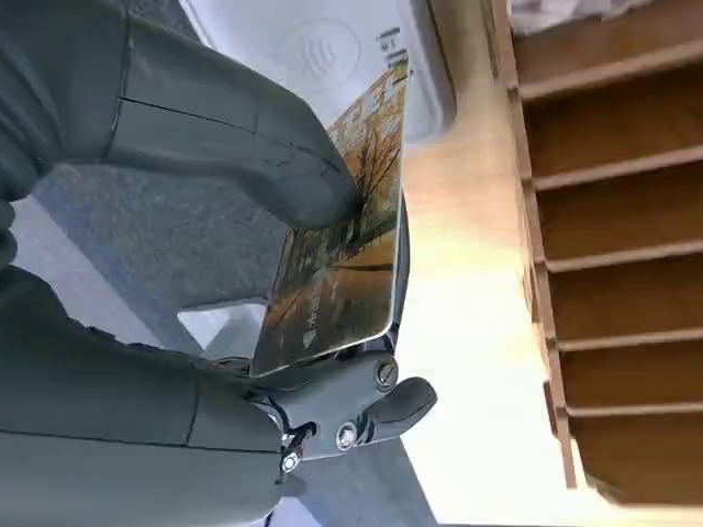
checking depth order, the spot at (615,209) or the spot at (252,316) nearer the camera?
spot at (615,209)

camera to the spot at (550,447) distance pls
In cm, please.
37.6

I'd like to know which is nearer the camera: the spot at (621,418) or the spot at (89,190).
spot at (621,418)

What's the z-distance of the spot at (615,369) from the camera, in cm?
16.1

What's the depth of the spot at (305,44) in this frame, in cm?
17.1

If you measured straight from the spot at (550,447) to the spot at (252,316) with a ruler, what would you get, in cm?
116.9

